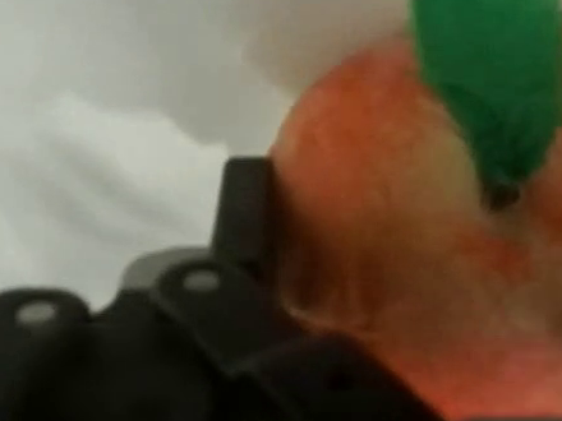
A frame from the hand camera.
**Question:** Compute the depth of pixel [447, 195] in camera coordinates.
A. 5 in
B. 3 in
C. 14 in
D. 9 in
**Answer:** A

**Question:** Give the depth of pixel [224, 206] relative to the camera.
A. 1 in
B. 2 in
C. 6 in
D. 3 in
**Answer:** C

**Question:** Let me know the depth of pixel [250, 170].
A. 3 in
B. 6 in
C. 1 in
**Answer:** B

